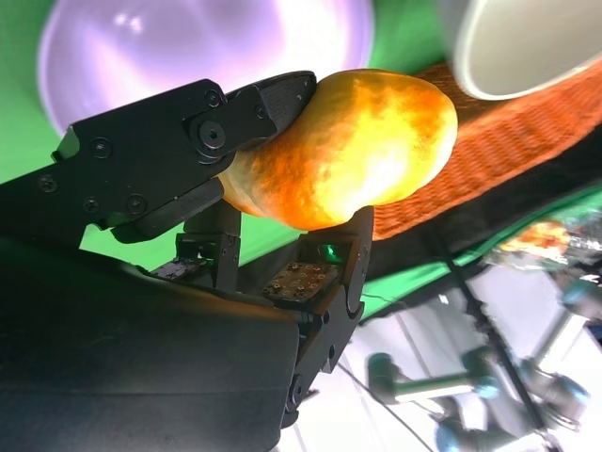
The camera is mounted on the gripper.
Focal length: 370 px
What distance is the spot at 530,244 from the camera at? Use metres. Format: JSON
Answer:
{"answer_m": 0.877}
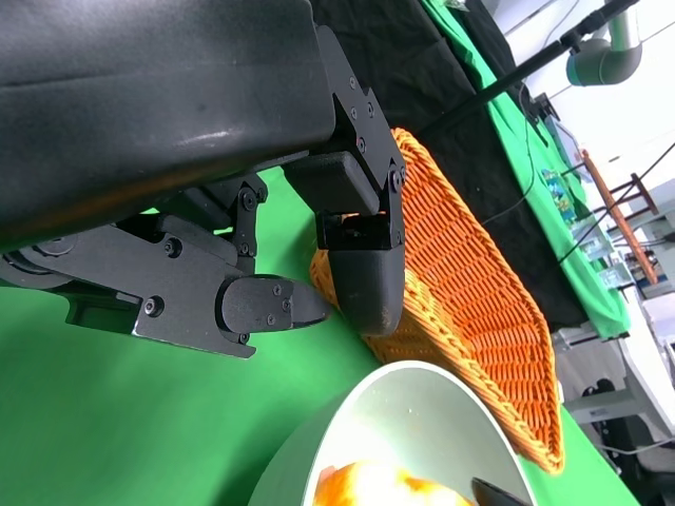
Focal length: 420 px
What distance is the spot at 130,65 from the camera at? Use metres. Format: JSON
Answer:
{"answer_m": 0.062}
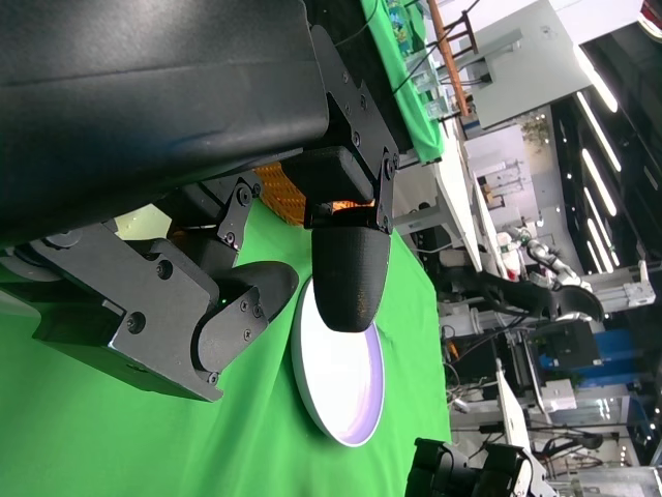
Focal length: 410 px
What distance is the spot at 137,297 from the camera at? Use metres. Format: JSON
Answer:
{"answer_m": 0.080}
